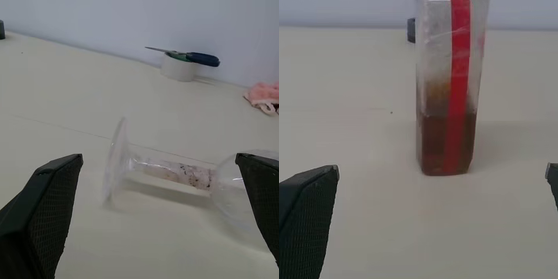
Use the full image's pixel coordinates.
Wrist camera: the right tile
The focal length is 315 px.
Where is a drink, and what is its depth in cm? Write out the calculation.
Position in the image: (443, 140)
Edge pixels: (415, 64), (481, 66)
Apparent size = √((481 − 415)² + (66 − 64)²) = 66 px
Physical size ≈ 4.3 cm
Depth = focal length × physical size / apparent size = 315 × 4.3 / 66 = 20.5 cm
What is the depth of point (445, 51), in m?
0.196
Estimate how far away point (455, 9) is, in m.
0.183
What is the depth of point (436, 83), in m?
0.207
